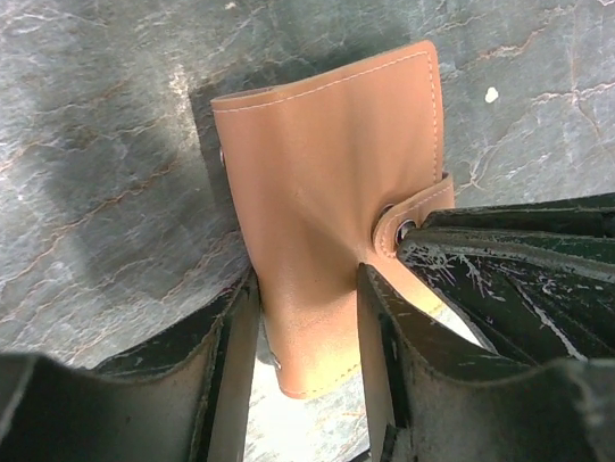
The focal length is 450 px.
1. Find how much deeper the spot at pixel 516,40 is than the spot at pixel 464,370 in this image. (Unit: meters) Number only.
0.107
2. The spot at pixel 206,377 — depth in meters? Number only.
0.077
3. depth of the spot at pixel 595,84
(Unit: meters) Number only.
0.210
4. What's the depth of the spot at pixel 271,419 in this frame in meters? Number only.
0.179
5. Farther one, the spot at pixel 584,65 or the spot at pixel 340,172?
spot at pixel 584,65
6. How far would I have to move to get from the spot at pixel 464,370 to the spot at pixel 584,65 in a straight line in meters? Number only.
0.195
